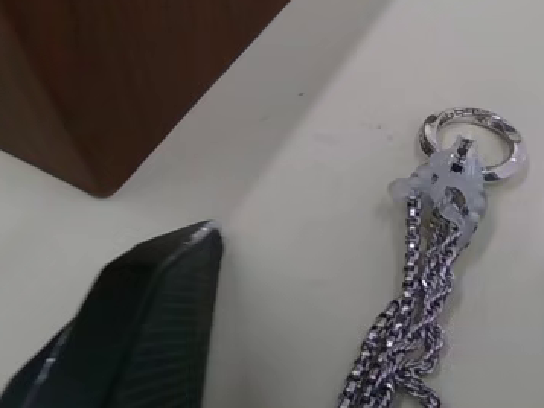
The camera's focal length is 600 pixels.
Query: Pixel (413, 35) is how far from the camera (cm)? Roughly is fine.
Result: 13 centimetres
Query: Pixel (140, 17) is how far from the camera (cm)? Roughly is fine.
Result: 10 centimetres
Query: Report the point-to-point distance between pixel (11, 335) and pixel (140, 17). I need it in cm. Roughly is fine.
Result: 5 centimetres
